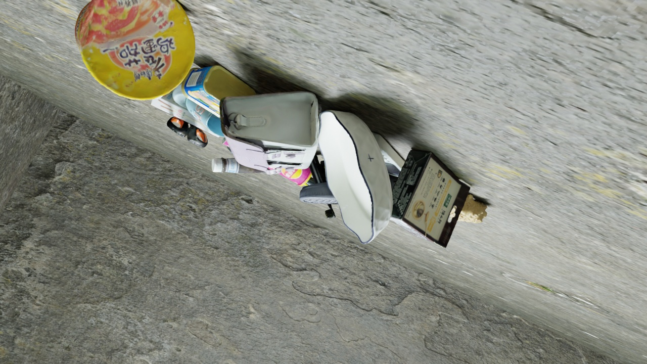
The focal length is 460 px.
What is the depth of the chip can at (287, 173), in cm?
106.1
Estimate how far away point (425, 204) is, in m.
0.706
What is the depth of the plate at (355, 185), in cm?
69.4
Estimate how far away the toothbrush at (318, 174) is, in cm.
95.7
